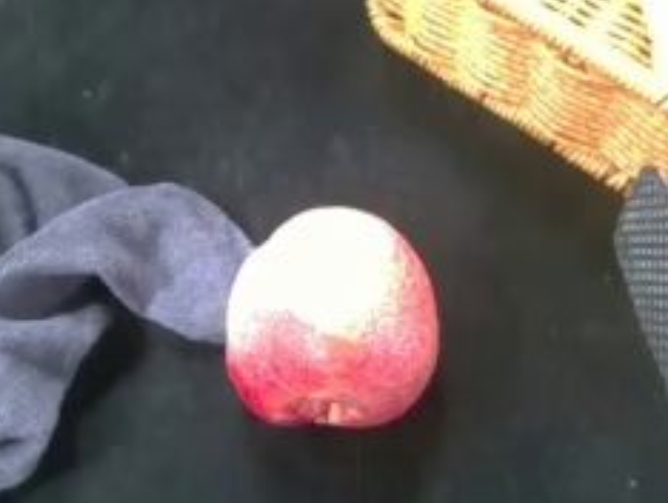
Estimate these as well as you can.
Depth of the peach from the viewer in centimetres? About 27.5 centimetres.
Planning a pinch grasp on the peach: how wide is it in centimetres? About 6.6 centimetres.
